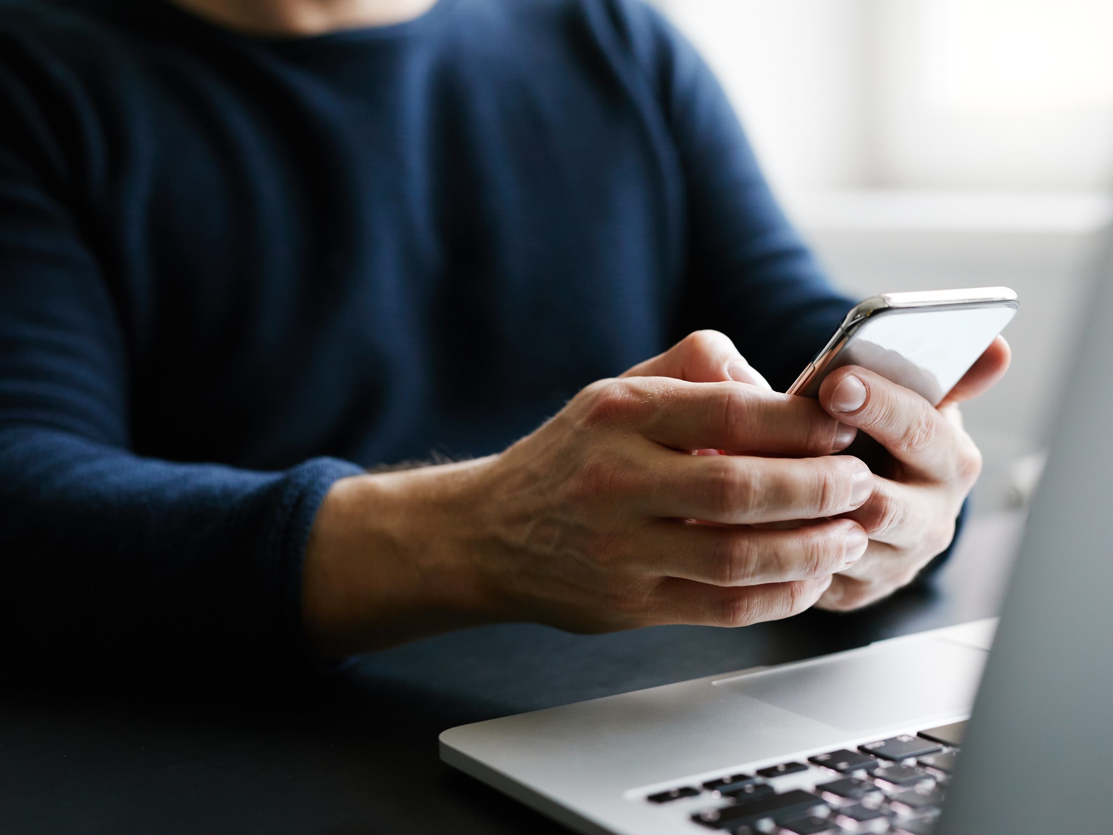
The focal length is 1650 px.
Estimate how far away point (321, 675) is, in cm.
70.7
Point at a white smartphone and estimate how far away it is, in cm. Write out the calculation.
Location: (914, 337)
Edge pixels: (789, 389), (1018, 306)
Apparent size = sqrt((1018 - 789)**2 + (389 - 306)**2) = 244 px
Physical size ~ 9.3 cm
Depth = focal length * physical size / apparent size = 1650 * 9.3 / 244 = 62.9 cm
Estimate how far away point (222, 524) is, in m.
0.722
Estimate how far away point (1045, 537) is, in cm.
43.5
